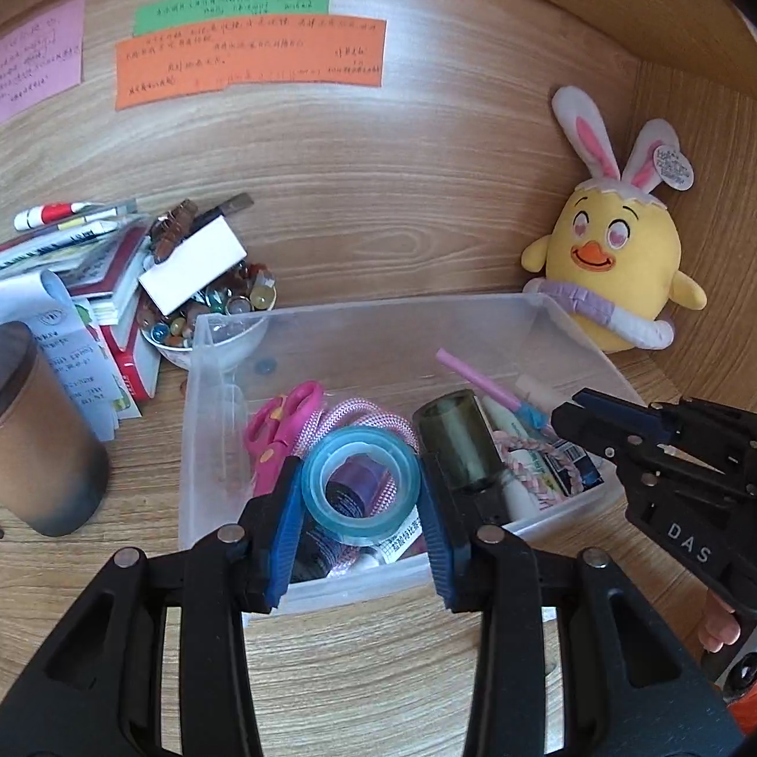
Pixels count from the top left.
How much jaw opening does the blue tape roll located at (379, 445) require?
A) 0.061 m B) 0.038 m C) 0.024 m
-> B
Estimate the distance between the camera and the blue tape roll located at (379, 445).
A) 0.120 m B) 0.074 m
-> A
